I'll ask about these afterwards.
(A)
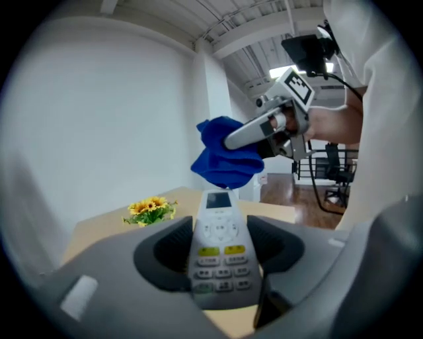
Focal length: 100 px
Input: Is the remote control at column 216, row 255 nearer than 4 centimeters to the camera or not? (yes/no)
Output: no
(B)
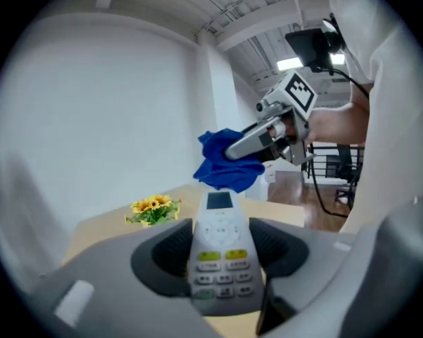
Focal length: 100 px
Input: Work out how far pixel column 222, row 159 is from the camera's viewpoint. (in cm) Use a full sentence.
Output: The camera sees pixel column 222, row 159 at a depth of 16.9 centimeters.
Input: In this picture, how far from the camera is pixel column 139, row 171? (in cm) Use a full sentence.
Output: Looking through the camera, pixel column 139, row 171 is about 73.6 centimeters away.
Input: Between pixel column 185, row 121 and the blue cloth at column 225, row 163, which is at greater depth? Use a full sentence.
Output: Ranking pixel column 185, row 121 and the blue cloth at column 225, row 163 by depth, the farther comes out as pixel column 185, row 121.
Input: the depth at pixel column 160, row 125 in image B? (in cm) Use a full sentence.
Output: From where the picture was taken, pixel column 160, row 125 in image B is about 83.6 centimeters away.
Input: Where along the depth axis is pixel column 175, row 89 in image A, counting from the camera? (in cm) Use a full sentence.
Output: Pixel column 175, row 89 in image A sits 89.8 centimeters from the camera.
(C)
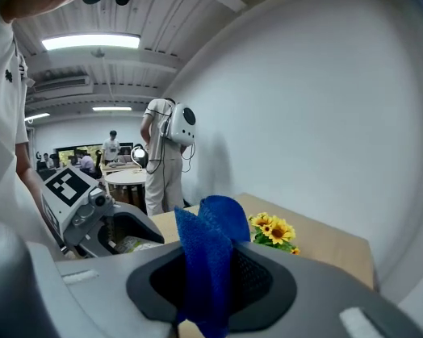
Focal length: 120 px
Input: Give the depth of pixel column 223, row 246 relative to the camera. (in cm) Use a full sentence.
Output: From the look of it, pixel column 223, row 246 is 8.1 centimeters from the camera.
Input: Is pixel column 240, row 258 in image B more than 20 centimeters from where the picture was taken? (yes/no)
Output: no
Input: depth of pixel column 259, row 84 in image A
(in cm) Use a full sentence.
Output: Seen from the camera, pixel column 259, row 84 in image A lies at a depth of 223.1 centimeters.
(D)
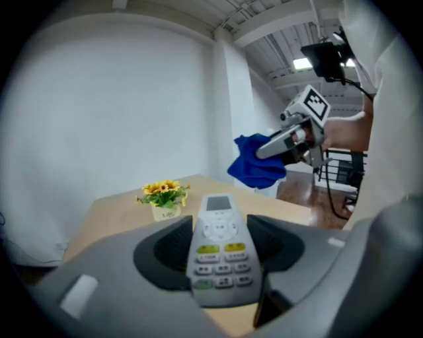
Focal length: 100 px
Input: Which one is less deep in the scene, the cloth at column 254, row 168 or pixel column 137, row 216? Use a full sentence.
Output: Looking at the cloth at column 254, row 168 and pixel column 137, row 216, the camera sits closer to the cloth at column 254, row 168.
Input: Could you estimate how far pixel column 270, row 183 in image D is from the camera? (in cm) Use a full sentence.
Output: Along the camera's viewing axis, pixel column 270, row 183 in image D is 18.9 centimeters out.
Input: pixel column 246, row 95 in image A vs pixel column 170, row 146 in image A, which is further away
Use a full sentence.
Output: For pixel column 246, row 95 in image A versus pixel column 170, row 146 in image A, the deeper object is pixel column 246, row 95 in image A.
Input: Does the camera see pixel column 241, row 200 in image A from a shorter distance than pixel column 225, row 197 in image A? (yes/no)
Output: no
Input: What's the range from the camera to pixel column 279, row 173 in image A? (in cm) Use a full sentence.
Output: Seen from the camera, pixel column 279, row 173 in image A lies at a depth of 317.5 centimeters.
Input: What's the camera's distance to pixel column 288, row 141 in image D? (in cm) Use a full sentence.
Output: Measured from the camera, pixel column 288, row 141 in image D is 14.9 centimeters away.
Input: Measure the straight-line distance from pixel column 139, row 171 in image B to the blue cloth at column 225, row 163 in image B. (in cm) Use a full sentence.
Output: The distance of pixel column 139, row 171 in image B from the blue cloth at column 225, row 163 in image B is about 81.8 centimeters.
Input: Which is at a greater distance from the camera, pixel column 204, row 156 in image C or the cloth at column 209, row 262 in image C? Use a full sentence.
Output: Between pixel column 204, row 156 in image C and the cloth at column 209, row 262 in image C, the more distant from the lens is pixel column 204, row 156 in image C.
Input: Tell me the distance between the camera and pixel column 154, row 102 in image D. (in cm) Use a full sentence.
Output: Pixel column 154, row 102 in image D appears at a camera distance of 70.2 centimeters.
